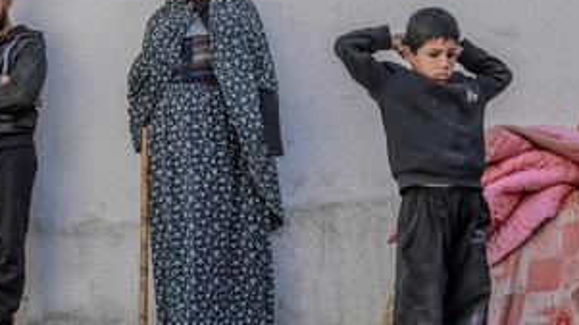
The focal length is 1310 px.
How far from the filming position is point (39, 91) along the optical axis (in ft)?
20.2

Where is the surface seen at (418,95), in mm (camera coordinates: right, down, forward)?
(456, -238, 4677)

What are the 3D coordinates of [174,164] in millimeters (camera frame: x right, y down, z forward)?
(-519, 9, 5898)

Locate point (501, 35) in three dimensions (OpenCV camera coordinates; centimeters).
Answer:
(95, -57, 598)

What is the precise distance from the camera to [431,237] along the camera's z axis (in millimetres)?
4566

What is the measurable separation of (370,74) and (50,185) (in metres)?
2.47

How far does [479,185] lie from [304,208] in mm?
1655

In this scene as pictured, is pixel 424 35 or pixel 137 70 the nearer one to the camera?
pixel 424 35

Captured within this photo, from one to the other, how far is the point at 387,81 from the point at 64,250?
98.9 inches

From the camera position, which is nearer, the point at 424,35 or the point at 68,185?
the point at 424,35

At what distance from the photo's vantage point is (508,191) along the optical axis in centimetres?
525

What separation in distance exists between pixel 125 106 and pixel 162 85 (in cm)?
65

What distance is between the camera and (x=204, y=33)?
19.5ft

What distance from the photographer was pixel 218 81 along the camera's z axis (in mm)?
5913

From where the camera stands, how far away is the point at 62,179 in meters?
6.66

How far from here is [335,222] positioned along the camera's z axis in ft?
20.3

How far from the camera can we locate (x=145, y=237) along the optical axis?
19.2 feet

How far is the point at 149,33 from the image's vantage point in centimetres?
606

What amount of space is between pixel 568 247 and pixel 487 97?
709 mm

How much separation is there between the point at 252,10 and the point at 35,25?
1326 mm

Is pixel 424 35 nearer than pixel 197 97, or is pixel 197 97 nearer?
pixel 424 35
